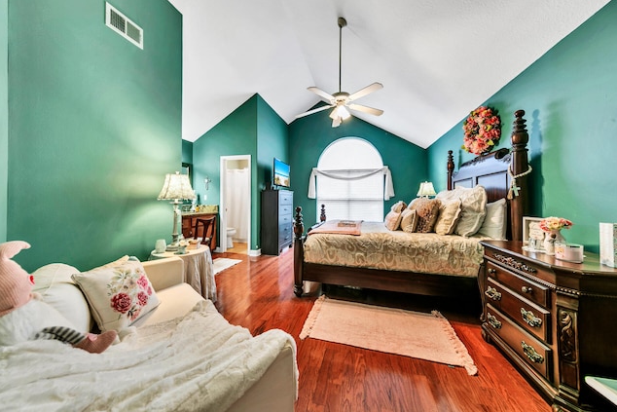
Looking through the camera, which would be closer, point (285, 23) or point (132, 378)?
point (132, 378)

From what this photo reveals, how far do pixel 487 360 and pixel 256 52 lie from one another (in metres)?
4.52

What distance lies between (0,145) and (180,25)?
2.27 m

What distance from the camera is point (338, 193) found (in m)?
5.76

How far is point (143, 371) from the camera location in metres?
0.74

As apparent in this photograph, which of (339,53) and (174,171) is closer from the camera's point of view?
(174,171)

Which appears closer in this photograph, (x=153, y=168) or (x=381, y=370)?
(x=381, y=370)

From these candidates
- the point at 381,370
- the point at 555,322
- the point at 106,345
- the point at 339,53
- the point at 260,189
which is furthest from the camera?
the point at 260,189

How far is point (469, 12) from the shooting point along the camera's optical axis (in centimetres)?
176

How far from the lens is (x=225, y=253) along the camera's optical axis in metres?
4.61

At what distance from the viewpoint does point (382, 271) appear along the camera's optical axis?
229 cm

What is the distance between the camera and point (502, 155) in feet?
7.52

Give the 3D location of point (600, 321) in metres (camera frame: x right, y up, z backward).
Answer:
(1.47, -0.58, -1.10)

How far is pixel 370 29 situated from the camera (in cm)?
246

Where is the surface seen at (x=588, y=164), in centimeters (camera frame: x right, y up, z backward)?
(192, 29, -151)

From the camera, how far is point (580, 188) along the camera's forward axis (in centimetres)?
156

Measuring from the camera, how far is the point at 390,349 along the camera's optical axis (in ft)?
5.43

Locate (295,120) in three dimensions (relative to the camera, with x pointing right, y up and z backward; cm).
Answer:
(-36, 232, -592)

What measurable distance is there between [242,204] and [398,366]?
5.41 metres

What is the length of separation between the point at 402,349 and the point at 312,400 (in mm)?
803

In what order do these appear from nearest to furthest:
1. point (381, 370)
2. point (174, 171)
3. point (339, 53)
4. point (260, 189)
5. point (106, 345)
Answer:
point (106, 345) → point (381, 370) → point (174, 171) → point (339, 53) → point (260, 189)

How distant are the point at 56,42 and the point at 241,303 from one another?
2577mm

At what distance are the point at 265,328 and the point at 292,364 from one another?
4.26ft
